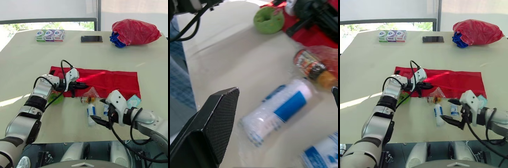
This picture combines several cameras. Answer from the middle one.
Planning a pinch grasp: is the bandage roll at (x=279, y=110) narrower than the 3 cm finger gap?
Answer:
No.
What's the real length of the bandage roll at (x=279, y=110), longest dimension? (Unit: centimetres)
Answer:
Around 10.5 cm.
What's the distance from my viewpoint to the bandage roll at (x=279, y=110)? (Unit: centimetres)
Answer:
Around 17.1 cm.
